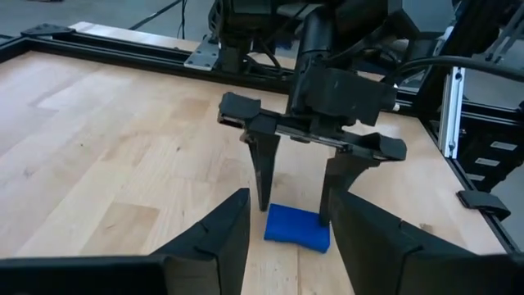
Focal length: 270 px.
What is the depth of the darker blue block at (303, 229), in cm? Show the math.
Physical span ≈ 6.2 cm
Endpoints: (267, 221), (329, 235)
Span in the image = sqrt((329 - 267)^2 + (235 - 221)^2) = 64 px
Distance from the camera = focal length * physical span / span in the image = 270 * 6.2 / 64 = 26.2 cm
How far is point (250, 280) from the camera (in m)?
0.22
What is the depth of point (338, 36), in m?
0.23
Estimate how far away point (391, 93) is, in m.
0.20
